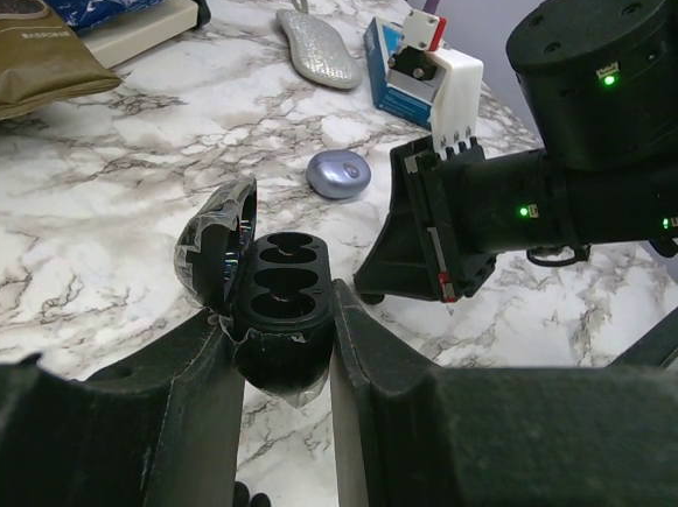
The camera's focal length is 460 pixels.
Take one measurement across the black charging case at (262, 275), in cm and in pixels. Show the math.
True size ≈ 5.0 cm
Endpoints: (211, 197), (326, 374)
Apparent size = √((326 - 211)² + (374 - 197)²) = 211 px
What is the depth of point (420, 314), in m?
0.376
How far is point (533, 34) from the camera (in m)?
0.187
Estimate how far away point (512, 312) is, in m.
0.424
